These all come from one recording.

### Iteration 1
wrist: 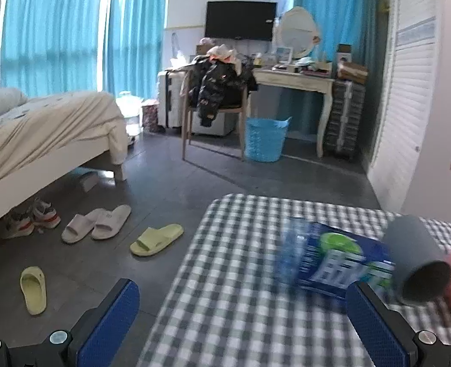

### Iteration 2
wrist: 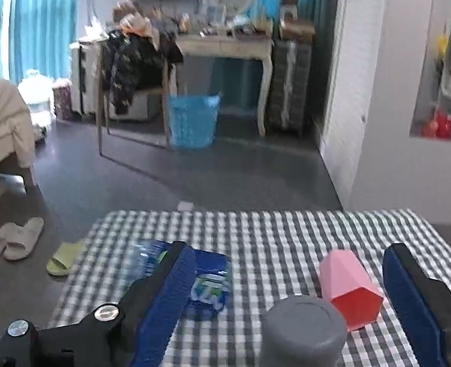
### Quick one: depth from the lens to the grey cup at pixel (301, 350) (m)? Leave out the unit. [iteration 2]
0.22

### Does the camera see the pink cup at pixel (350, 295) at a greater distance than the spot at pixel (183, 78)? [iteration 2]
no

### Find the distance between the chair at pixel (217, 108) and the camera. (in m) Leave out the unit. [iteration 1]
1.68

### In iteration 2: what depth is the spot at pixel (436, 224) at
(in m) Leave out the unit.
1.39

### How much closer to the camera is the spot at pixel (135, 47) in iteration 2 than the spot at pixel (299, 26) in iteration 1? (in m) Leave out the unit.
0.53

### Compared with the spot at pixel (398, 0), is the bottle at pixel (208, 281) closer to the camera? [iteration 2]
yes

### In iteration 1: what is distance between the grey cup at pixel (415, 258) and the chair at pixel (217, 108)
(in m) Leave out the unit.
1.60

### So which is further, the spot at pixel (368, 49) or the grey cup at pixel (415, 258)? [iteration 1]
spot at pixel (368, 49)

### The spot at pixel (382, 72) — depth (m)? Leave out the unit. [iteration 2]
1.11

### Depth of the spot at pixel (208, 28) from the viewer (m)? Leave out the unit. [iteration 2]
2.32

